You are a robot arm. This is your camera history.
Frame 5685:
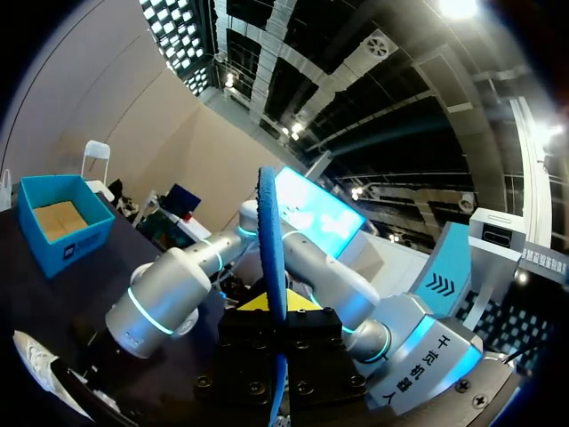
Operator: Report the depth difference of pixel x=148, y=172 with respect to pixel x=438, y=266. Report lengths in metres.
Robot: approximately 0.51 m
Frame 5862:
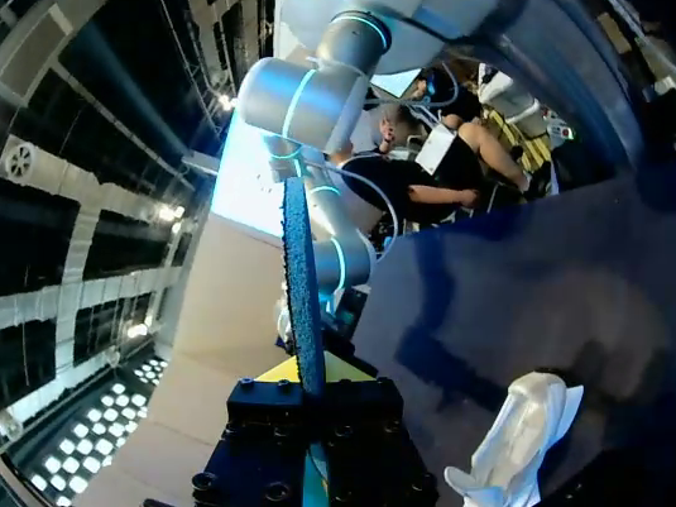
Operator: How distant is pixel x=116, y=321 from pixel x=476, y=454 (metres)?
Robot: approximately 7.98 m
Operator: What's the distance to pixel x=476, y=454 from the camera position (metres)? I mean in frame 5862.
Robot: approximately 0.22 m
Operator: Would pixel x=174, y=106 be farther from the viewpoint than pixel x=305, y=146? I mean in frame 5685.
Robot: no
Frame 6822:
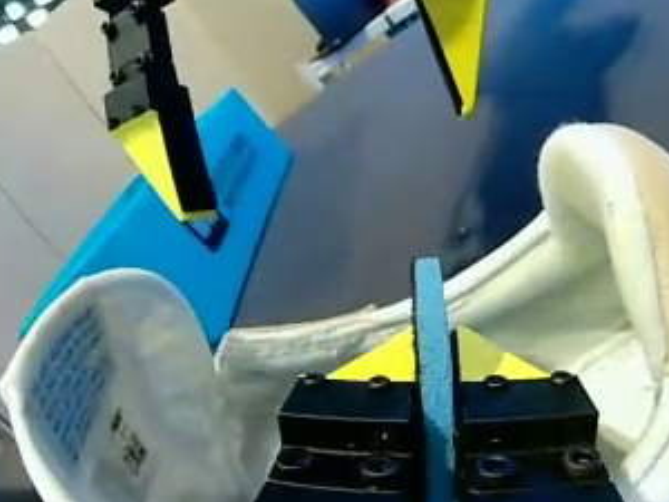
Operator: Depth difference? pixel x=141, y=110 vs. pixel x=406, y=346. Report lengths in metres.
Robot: approximately 0.03 m
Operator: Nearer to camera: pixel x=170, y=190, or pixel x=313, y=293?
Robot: pixel x=170, y=190
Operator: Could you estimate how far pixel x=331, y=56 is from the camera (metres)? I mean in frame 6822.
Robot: approximately 1.61 m
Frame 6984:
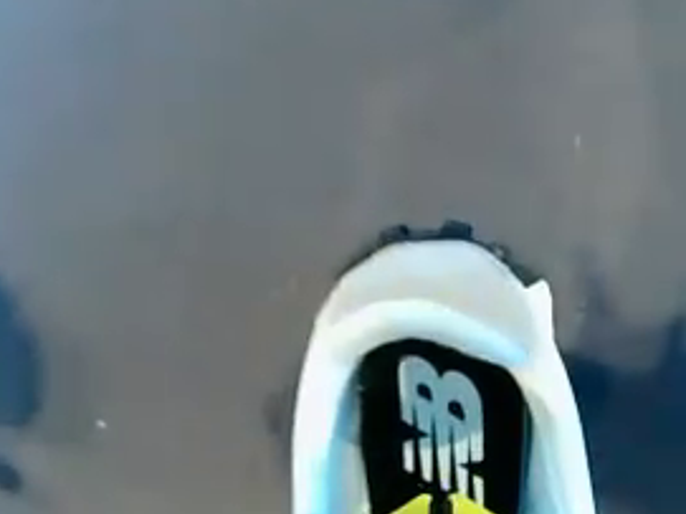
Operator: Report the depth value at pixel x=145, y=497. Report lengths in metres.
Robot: approximately 0.25 m
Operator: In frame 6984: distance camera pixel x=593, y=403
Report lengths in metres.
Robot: approximately 0.21 m
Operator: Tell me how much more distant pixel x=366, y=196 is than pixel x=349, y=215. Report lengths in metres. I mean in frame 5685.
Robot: approximately 6.58 m
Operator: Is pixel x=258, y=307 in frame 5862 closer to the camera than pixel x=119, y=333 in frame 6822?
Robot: no
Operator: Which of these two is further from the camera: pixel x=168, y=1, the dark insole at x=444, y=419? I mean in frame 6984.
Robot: pixel x=168, y=1
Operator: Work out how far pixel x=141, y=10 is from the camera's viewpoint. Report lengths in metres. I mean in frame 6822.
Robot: approximately 0.14 m
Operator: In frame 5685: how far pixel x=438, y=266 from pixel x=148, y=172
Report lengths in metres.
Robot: approximately 3.88 m
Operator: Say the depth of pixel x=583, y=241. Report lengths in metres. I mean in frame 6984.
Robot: approximately 0.22 m
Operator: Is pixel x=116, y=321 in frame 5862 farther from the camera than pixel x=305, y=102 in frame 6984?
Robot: yes
